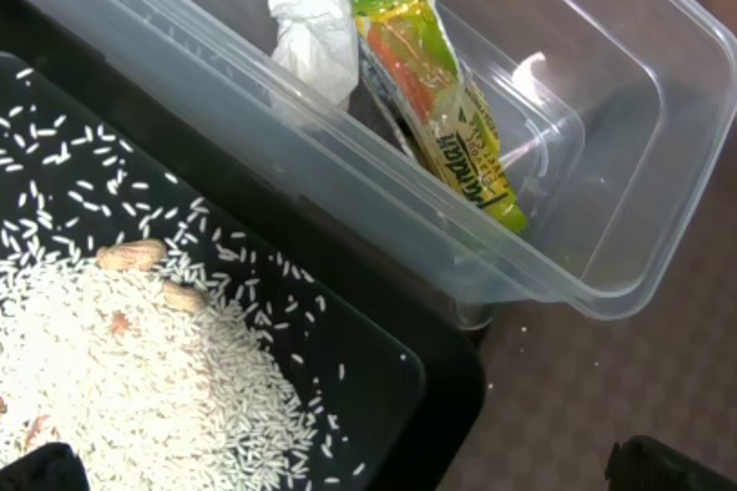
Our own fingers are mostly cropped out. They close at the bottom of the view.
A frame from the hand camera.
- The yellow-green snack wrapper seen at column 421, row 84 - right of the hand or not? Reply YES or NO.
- YES
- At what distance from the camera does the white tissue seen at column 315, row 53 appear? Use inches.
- 9.9 in
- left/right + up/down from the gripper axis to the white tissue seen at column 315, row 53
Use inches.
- 0.4 in left and 1.7 in up
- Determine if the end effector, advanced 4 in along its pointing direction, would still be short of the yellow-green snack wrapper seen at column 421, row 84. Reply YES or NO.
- YES
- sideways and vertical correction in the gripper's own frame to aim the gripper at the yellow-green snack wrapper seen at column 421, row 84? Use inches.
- 1.5 in right and 1.0 in up
